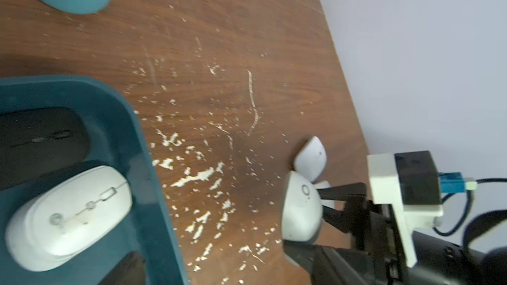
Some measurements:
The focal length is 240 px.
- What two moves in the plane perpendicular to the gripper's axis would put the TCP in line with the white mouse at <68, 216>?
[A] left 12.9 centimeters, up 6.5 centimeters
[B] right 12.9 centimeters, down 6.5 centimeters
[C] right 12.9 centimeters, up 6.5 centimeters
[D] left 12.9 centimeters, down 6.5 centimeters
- D
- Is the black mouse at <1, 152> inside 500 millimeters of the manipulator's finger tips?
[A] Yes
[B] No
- A
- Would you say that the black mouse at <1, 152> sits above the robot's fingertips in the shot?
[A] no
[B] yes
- B
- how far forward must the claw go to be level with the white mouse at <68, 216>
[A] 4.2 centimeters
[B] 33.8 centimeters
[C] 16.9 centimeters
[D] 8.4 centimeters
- D
